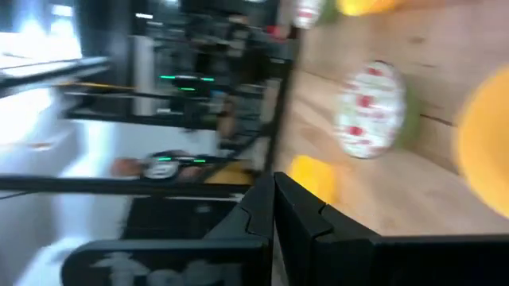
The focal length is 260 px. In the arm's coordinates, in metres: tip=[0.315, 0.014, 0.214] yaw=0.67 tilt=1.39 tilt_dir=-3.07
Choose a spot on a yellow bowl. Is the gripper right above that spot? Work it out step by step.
Yellow bowl: pixel (483, 131)
Where the gripper would land: right of the picture
Offset right in the picture ≈ -0.044 m
Offset up in the picture ≈ 0.048 m
Picture right, in the arm's axes = (cos(yaw), sin(yaw)) = (cos(0.67), sin(0.67)) = (0.784, 0.621)
Picture up, in the arm's axes = (-sin(yaw), cos(yaw)) = (-0.621, 0.784)
Move = offset right × picture right + offset up × picture up = -0.044 × (0.784, 0.621) + 0.048 × (-0.621, 0.784) = (-0.064, 0.010) m
Target = tip + move = (0.315, 0.014) + (-0.064, 0.010) = (0.251, 0.024) m
Length of the move = √((-0.064)² + 0.010²) = 0.065 m
Lined up (within 0.02 m)? 0.065 ≥ 0.02, so no
